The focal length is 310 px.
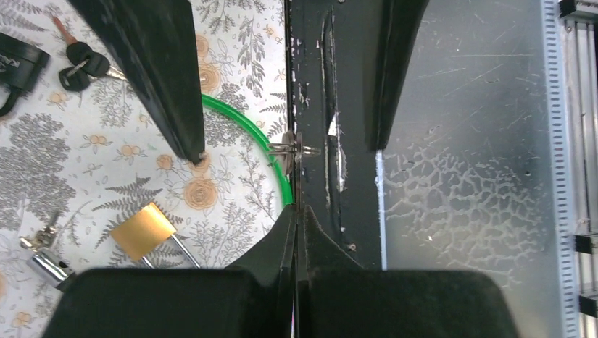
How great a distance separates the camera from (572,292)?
1.750 ft

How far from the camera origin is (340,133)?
43.5cm

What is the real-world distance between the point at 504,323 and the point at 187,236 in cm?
39.0

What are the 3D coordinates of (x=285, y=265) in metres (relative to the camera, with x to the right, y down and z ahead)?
(-0.003, 0.024, 0.078)

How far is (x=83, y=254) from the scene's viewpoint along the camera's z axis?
352mm

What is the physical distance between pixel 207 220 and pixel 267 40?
0.250 meters

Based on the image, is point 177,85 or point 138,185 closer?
point 177,85

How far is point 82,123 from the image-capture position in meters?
0.359

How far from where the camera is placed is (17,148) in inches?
13.46

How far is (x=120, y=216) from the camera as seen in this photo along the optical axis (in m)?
0.364

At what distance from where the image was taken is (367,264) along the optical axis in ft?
1.429

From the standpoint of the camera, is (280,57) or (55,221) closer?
(55,221)

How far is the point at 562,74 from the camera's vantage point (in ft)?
1.819

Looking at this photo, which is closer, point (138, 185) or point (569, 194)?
point (138, 185)

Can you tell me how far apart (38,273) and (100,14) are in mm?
372

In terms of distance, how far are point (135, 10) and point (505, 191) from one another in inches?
22.88

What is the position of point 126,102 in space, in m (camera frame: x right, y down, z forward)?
(-0.206, -0.079, 0.372)
